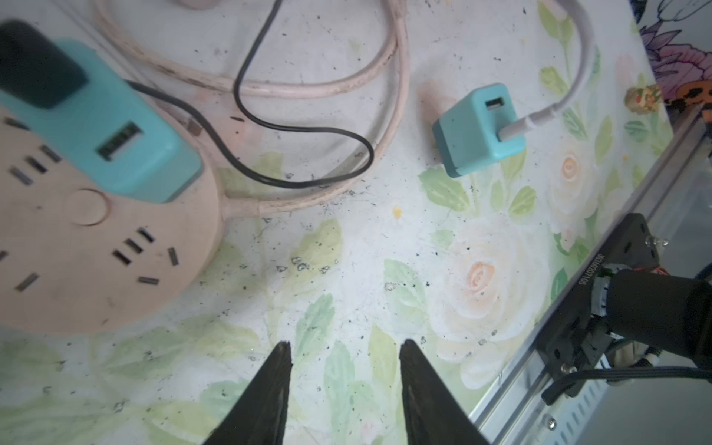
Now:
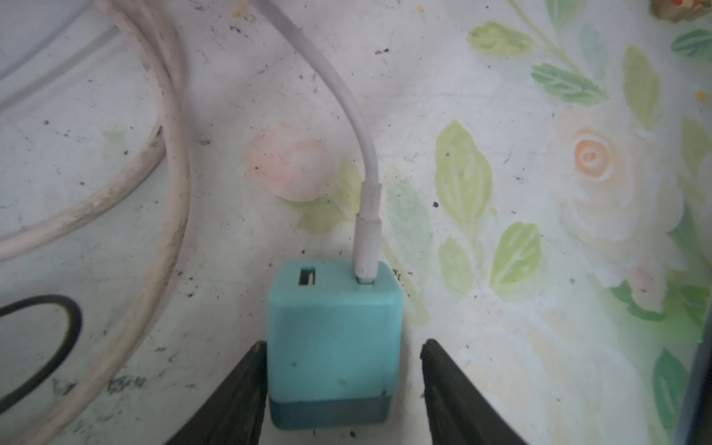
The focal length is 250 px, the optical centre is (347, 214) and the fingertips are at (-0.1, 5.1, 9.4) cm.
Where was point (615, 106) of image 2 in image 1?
[589, 145]
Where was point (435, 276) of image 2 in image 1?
[487, 196]
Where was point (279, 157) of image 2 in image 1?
[434, 100]
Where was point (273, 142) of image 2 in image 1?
[433, 90]
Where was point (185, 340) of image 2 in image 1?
[374, 180]
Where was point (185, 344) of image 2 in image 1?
[374, 182]
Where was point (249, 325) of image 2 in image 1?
[403, 186]
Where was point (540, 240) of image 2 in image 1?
[534, 199]
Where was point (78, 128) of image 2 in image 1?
[335, 30]
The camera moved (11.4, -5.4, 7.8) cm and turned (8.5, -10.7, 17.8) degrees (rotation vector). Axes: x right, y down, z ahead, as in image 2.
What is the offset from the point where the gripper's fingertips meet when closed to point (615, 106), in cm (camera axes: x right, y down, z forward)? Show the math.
Same point in image 1: (589, 145)
Lens distortion: small, but non-square pixels can throw off triangulation
Depth by eye ≈ 14.9 cm
Right of the camera ≈ 16.0 cm
Down from the camera ≈ -6.0 cm
Offset = (right, down, depth) − fingertips = (16.0, -6.0, 14.9) − (-0.1, 5.1, 9.4) = (16.1, -11.1, 5.5) cm
Between the fingers? no
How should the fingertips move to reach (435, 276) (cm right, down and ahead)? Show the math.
Same point in image 1: (487, 196)
Lens distortion: small
With the camera's turn undone = (487, 196) rotated by (-8.5, 10.7, -17.8) degrees = (545, 178)
Shift in x = 545 − 435 = 110 px
Pixels from centre = 545 − 347 = 198 px
Depth = (focal length × move right − pixels from centre × move ahead) / shift = (250 × 11.4 − 198 × 7.8) / 110 = (2850 − 1544.4) / 110 = 1305.6 / 110 = 11.9 cm
Right of the camera ≈ 4.2 cm
Down from the camera ≈ 2.8 cm
Offset = (right, down, depth) − fingertips = (4.2, 2.8, 11.9) − (-0.1, 5.1, 9.4) = (4.3, -2.3, 2.5) cm
Between the fingers? no
